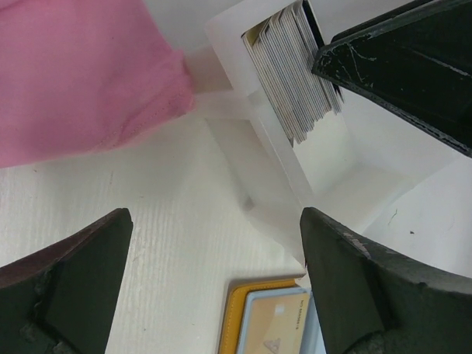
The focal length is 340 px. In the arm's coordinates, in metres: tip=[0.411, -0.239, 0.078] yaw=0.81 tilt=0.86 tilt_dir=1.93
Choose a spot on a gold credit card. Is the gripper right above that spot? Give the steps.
Gold credit card: pixel (276, 307)
Going straight down, the gripper lands at: (167, 191)
Error right in the picture ≈ 0.080 m
Error up in the picture ≈ -0.096 m
Picture right, in the arm's axes = (cos(yaw), sin(yaw)) = (cos(0.81), sin(0.81)) = (0.689, 0.724)
Picture up, in the arm's axes = (-sin(yaw), cos(yaw)) = (-0.724, 0.689)
Move = error right × picture right + error up × picture up = 0.080 × (0.689, 0.724) + (-0.096) × (-0.724, 0.689) = (0.125, -0.008) m
New position = tip + move = (0.411, -0.239) + (0.125, -0.008) = (0.536, -0.247) m
Distance to move = √(0.125² + (-0.008)²) = 0.125 m
Lined up (within 0.02 m)? 0.125 ≥ 0.02, so no
